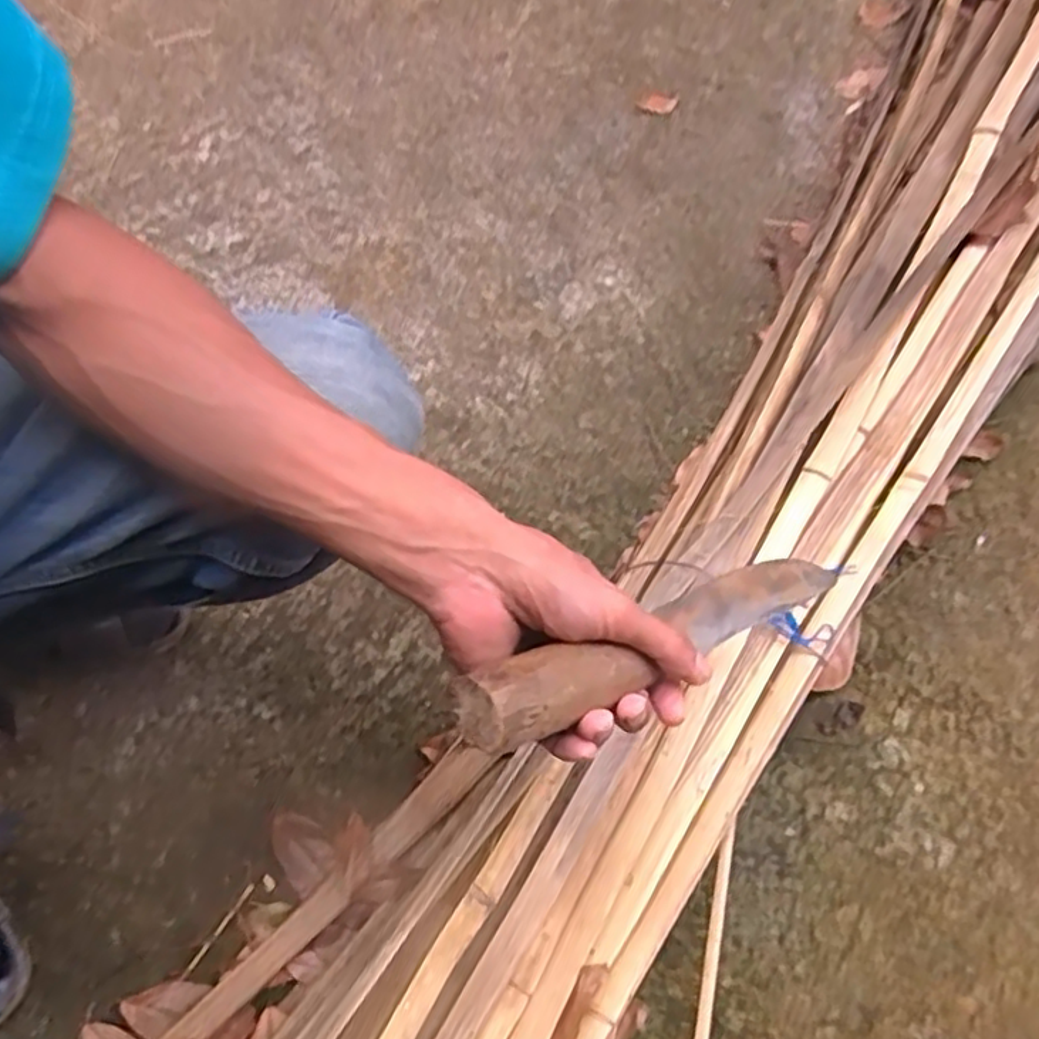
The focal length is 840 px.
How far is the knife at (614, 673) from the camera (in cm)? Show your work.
Edges: (463, 741), (846, 569)
True span across the view ≈ 22.2 cm
Span in the image = √((846 - 463)² + (741 - 569)²) = 420 px
Depth = focal length · true span / span in the image = 840 · 22.2 / 420 = 44.4 cm
